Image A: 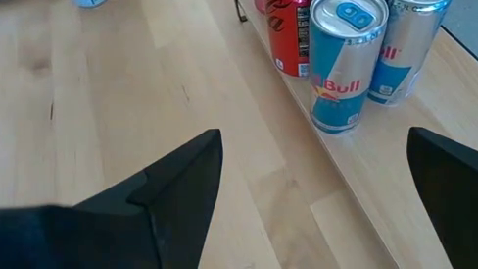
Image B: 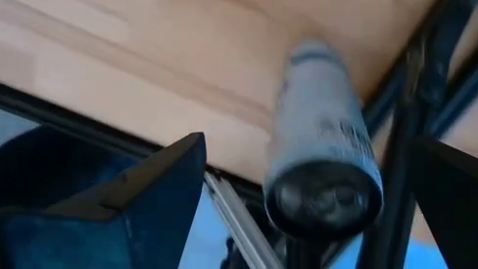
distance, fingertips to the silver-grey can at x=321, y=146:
4 cm
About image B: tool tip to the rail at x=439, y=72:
17 cm
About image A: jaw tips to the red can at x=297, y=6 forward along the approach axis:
17 cm
